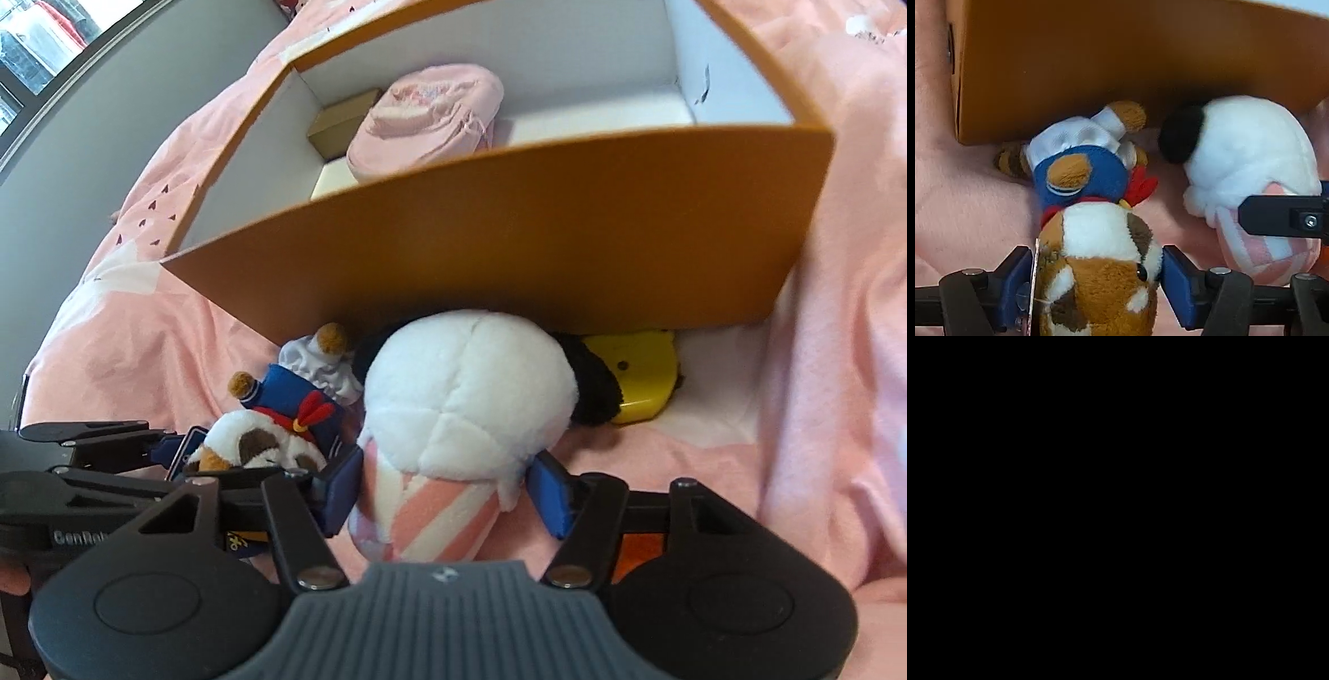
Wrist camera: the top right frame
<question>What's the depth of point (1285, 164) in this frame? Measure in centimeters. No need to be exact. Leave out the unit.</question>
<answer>18</answer>
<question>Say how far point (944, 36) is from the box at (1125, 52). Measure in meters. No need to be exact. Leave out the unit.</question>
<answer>0.11</answer>
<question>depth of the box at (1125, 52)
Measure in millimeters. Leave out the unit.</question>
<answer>157</answer>
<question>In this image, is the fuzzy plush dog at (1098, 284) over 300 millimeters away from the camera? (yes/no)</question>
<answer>no</answer>
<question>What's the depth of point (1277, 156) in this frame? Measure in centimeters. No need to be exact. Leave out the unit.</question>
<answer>18</answer>
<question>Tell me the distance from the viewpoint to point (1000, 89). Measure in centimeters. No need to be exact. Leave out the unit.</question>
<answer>15</answer>
